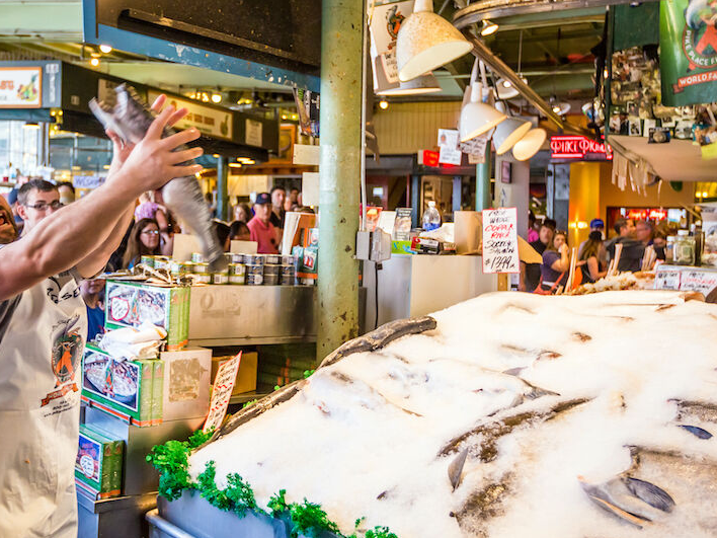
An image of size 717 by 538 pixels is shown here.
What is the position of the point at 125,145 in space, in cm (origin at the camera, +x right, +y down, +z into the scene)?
(-58, -31, 178)

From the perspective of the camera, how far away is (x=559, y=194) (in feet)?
60.2

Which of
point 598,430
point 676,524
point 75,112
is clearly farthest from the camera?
point 75,112

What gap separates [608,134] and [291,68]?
16.6 feet

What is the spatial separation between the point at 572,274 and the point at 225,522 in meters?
3.32

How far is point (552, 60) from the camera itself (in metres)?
14.6

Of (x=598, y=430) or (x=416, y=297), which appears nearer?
(x=598, y=430)

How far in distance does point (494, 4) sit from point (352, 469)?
147 inches

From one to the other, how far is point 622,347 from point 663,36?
16.0 feet

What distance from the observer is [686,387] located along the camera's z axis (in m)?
2.26

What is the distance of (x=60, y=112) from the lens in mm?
9373

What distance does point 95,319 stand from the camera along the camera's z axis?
14.3 ft

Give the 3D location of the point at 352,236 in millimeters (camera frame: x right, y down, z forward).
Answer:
(-34, -162, 3730)

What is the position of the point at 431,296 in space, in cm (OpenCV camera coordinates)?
(37, 14, 397)

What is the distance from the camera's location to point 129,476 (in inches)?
112

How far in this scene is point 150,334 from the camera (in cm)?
298

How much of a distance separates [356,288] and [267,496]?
161cm

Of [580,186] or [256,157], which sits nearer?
[256,157]

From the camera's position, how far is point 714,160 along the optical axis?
12509 mm

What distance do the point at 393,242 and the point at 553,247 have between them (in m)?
6.92

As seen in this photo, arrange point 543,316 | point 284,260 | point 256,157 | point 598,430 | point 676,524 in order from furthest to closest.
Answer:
point 256,157
point 284,260
point 543,316
point 598,430
point 676,524

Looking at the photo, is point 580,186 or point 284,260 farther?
point 580,186

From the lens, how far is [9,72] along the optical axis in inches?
363
